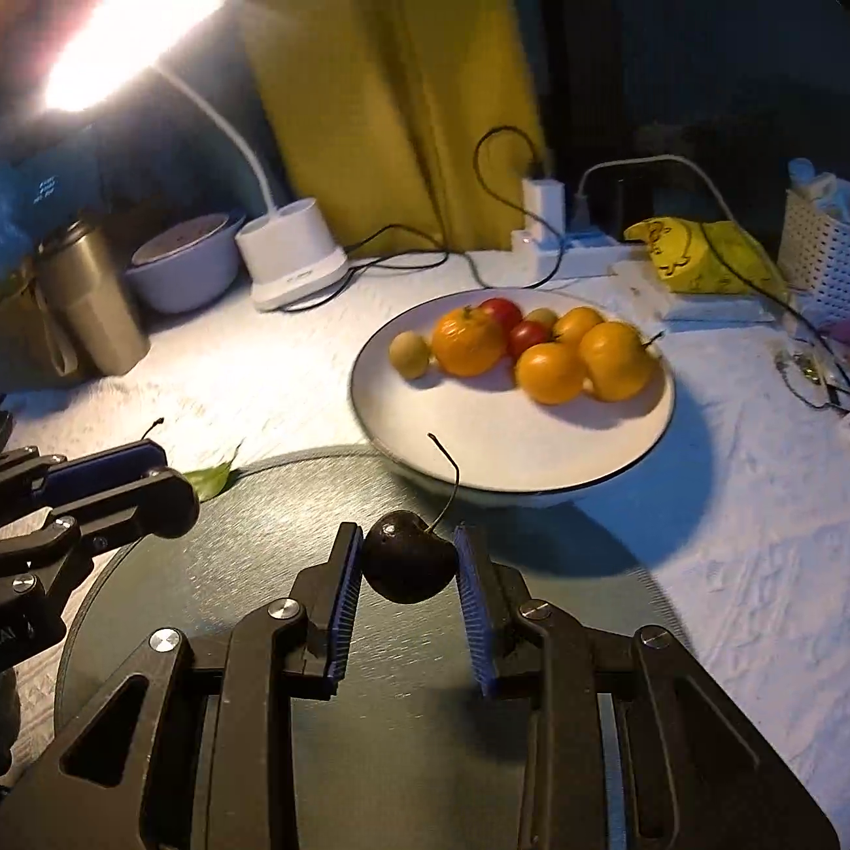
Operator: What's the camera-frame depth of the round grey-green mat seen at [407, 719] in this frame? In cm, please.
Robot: about 12.2 centimeters
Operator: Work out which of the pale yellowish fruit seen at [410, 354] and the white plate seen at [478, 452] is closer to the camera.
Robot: the white plate
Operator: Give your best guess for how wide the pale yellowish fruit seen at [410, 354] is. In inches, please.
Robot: about 1.1 inches
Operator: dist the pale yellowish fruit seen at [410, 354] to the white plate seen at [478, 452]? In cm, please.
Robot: about 7.4 centimeters
